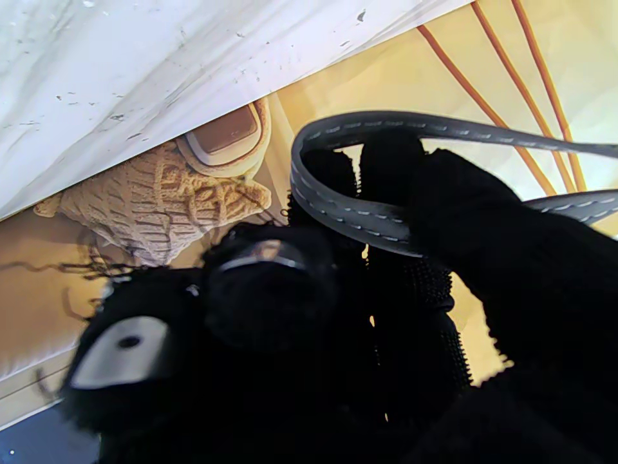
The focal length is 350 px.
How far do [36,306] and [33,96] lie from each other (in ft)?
1.125

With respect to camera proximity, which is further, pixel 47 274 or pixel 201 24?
pixel 47 274

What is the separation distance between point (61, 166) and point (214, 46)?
0.821ft

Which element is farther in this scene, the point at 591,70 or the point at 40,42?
the point at 591,70

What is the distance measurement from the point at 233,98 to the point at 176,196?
0.154m

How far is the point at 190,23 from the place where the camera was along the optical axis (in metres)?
0.269

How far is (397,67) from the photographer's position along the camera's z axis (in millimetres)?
494

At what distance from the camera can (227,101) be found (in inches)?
17.96

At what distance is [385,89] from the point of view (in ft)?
1.614

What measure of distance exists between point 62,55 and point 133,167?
0.911ft

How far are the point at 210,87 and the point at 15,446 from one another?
54.1cm

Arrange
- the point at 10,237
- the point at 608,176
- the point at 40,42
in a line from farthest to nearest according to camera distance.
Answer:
the point at 10,237
the point at 608,176
the point at 40,42

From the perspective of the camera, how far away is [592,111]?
47.2 cm

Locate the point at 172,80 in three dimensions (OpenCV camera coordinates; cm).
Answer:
(-12.9, -14.3, 34.2)

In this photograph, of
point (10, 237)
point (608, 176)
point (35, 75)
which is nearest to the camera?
point (35, 75)

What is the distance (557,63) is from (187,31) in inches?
19.77

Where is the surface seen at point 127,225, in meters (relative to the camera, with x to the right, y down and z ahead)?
(-0.248, -0.009, 0.500)

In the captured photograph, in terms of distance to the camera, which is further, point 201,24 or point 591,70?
point 591,70

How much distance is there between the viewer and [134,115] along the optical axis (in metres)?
0.380

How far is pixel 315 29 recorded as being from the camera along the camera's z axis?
367 mm

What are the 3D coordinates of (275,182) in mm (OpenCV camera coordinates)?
(-44, -69, 489)

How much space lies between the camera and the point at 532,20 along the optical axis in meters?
0.487

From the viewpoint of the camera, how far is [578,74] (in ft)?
1.564
